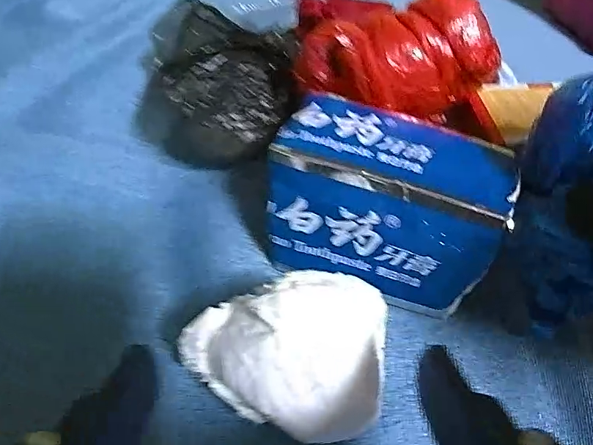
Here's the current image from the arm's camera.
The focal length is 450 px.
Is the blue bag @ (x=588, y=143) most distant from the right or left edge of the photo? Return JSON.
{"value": "left"}
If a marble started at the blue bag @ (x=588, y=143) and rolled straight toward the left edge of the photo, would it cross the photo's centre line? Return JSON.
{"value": "yes"}
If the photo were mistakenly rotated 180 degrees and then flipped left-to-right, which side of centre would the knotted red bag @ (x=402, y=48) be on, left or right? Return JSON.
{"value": "right"}
